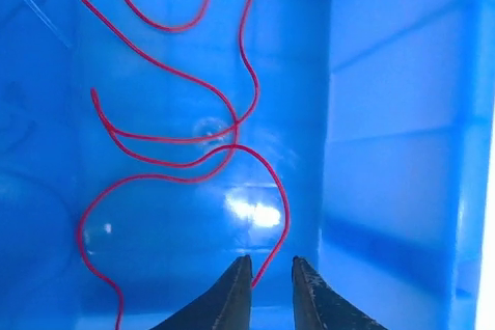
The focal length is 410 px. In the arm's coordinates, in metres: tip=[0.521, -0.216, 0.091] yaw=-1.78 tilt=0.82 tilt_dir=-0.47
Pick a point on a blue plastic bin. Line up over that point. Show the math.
Blue plastic bin: pixel (373, 55)
Spot straight below the gripper: (236, 237)
Offset right in the picture ~ 0.052 m
Offset up in the picture ~ 0.085 m
Picture right, in the arm's axes = (cos(yaw), sin(yaw)) = (cos(-1.78), sin(-1.78)) = (-0.208, -0.978)
Picture up, in the arm's axes = (-sin(yaw), cos(yaw)) = (0.978, -0.208)
Move = offset right * picture right + offset up * picture up = 0.052 * (-0.208, -0.978) + 0.085 * (0.978, -0.208) = (0.072, -0.069) m
Goal = tip + move = (0.521, -0.216) + (0.072, -0.069) = (0.593, -0.285) m
Length of the move = sqrt(0.072**2 + (-0.069)**2) = 0.100 m
Lined up before moving (within 0.02 m)? 0.100 >= 0.02, so no
